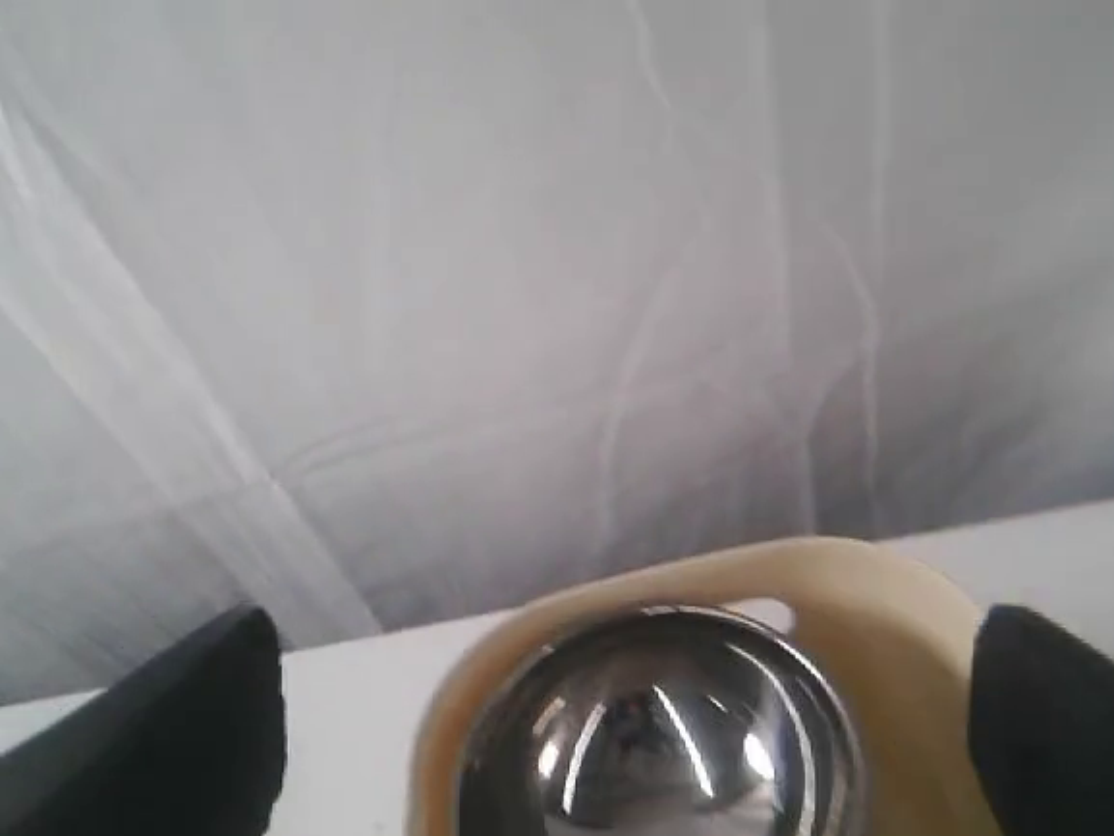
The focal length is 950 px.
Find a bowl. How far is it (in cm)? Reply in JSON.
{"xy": [657, 775], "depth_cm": 29.6}
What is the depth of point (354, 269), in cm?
40.6
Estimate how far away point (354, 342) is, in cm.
43.4
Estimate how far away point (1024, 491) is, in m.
0.572
